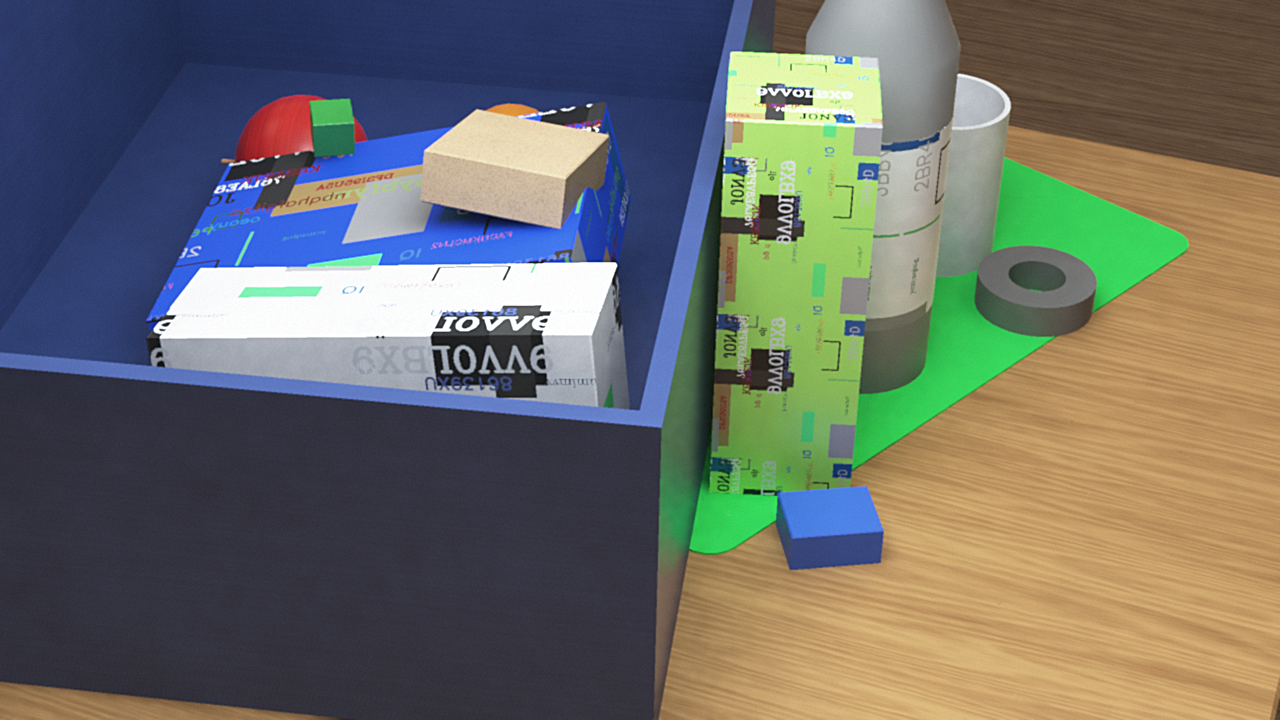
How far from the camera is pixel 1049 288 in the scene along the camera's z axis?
3.985ft

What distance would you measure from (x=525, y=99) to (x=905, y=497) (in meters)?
0.460

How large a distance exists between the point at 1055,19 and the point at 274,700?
2737 mm

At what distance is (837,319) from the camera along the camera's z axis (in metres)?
0.997

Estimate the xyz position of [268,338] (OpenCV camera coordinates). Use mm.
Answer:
(-155, -9, 898)

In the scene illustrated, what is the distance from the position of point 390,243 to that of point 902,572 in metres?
0.292

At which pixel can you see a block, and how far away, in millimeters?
[332, 127], 1120 millimeters

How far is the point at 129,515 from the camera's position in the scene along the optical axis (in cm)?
87.5

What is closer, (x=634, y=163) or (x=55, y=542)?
(x=55, y=542)

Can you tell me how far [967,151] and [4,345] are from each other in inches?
21.01

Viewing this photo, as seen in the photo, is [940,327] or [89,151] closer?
[940,327]

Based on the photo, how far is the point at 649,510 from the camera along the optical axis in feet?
2.749

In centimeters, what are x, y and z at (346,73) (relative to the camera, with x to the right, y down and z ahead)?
(-19.4, -19.0, 142.1)

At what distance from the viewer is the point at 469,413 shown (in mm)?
823

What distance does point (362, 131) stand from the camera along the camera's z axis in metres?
1.229

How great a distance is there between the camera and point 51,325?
1.168 metres

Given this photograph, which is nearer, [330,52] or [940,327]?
[940,327]

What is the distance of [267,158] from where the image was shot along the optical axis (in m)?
1.156
